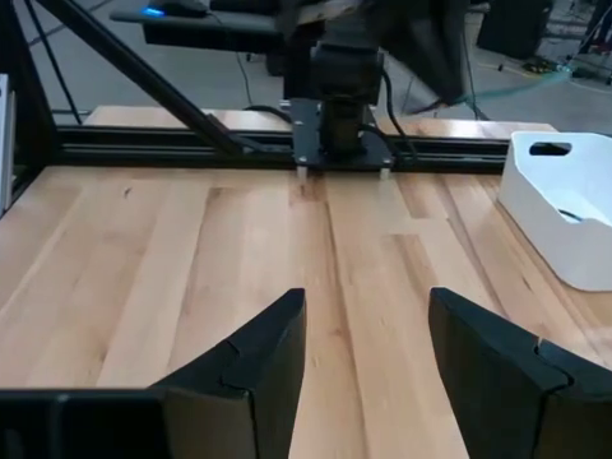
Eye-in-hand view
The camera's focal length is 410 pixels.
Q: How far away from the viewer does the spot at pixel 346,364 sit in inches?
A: 12.4 inches
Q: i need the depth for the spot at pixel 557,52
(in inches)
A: 153.6 inches
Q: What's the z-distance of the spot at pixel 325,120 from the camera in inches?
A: 20.0 inches
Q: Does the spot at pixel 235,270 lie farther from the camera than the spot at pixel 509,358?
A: Yep
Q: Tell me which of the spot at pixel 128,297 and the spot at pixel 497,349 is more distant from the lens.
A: The spot at pixel 128,297
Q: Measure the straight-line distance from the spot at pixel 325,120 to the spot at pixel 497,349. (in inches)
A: 18.3 inches
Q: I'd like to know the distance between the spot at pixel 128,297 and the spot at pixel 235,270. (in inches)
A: 3.6 inches
